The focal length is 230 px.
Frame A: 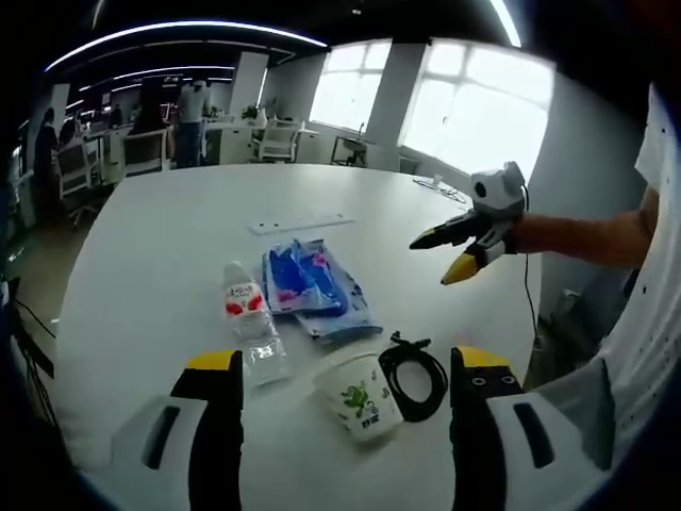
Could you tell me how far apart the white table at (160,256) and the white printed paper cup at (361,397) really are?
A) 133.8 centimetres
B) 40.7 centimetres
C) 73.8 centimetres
B)
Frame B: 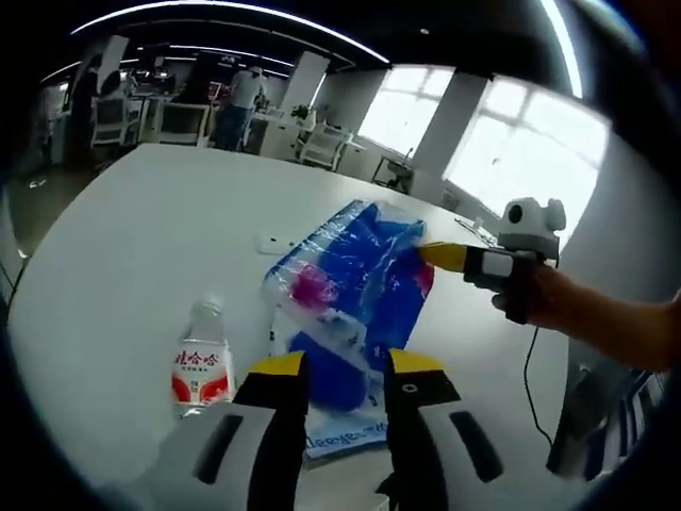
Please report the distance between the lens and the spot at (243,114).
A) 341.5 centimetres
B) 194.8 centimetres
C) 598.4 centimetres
B)
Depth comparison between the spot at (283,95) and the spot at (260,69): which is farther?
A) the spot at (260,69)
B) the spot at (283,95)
B)
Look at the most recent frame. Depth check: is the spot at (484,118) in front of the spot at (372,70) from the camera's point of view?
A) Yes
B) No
A)
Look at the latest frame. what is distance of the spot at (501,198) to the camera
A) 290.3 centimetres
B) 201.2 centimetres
B)
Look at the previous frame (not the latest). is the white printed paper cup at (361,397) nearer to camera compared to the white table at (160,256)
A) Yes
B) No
A)
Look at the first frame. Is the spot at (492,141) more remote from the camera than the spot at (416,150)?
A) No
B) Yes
A)
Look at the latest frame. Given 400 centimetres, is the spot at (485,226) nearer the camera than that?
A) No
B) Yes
B)
